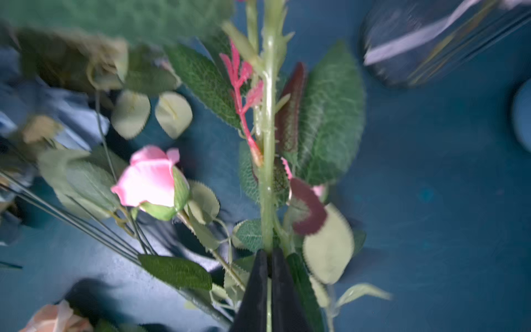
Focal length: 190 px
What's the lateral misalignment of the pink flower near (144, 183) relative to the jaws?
Left: 104 mm
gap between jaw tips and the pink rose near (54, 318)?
217 mm
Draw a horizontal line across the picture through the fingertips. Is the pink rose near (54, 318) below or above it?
Below
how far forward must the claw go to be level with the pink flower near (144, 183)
65 mm
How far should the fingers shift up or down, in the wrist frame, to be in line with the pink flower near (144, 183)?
Up: 2 mm
